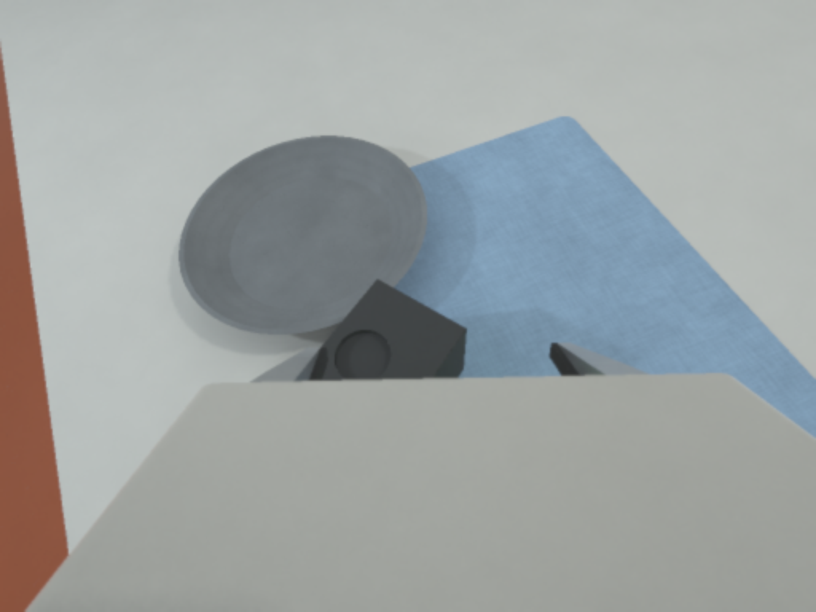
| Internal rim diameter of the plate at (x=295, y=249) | 6.1 inches |
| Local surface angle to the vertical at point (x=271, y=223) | 90° |
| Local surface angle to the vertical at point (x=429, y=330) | 90° |
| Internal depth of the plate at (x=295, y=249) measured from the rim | 0.7 inches |
